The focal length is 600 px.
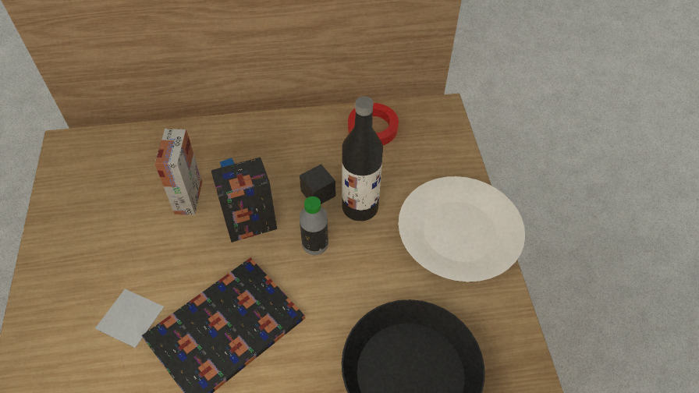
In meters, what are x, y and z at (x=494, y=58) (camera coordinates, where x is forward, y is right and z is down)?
(2.664, 0.643, -0.612)

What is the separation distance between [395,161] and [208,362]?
578 mm

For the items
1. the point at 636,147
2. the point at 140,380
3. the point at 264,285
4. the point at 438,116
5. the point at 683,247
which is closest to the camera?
the point at 140,380

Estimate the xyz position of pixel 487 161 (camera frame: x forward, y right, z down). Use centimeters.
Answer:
(230.9, 53.1, -13.3)

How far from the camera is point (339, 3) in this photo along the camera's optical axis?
1.366 meters

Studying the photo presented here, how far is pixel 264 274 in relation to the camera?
1.146 metres

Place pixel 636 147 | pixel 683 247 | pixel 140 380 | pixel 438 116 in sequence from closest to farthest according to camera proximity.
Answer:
1. pixel 140 380
2. pixel 438 116
3. pixel 683 247
4. pixel 636 147

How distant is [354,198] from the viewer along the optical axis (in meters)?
1.176

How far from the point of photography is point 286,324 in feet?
3.563

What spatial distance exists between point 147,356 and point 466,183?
0.710 meters

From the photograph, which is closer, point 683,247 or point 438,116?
point 438,116

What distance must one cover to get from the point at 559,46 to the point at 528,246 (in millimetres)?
1106

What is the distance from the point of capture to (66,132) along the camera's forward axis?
137.3cm

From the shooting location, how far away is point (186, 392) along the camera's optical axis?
1012 millimetres

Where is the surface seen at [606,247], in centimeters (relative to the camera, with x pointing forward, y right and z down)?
(208.5, 88.9, 17.7)

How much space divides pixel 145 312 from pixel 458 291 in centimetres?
58.4

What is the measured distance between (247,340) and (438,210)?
464mm

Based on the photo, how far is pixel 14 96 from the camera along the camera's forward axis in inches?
98.28

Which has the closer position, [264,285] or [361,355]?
[361,355]

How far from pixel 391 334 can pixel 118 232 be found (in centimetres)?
58.3

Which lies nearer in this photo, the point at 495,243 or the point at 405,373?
the point at 405,373

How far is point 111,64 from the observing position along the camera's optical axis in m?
1.416

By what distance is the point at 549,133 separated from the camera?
7.869 feet
